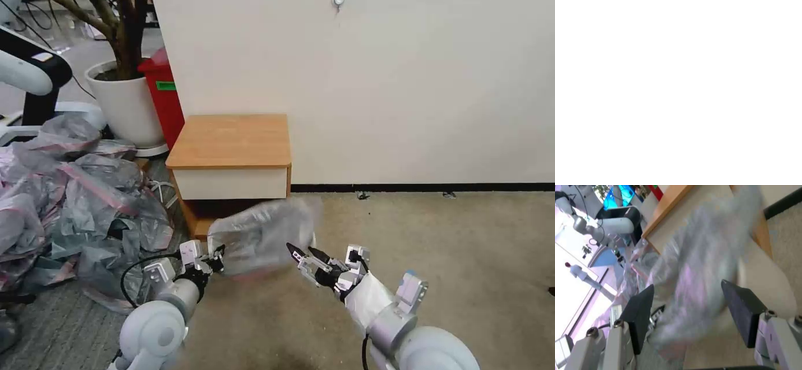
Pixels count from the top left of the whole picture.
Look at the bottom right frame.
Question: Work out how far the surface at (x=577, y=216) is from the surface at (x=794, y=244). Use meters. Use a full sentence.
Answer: The distance from the surface at (x=577, y=216) to the surface at (x=794, y=244) is 1.73 m.

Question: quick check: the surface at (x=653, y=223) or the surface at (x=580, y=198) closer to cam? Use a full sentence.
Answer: In the comparison between the surface at (x=653, y=223) and the surface at (x=580, y=198), the closer to the camera is the surface at (x=653, y=223).

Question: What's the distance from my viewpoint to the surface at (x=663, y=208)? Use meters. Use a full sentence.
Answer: Measured from the camera, the surface at (x=663, y=208) is 0.48 m away.

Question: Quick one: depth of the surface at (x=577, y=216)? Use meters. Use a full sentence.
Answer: Judging by eye, the surface at (x=577, y=216) is 1.27 m from the camera.

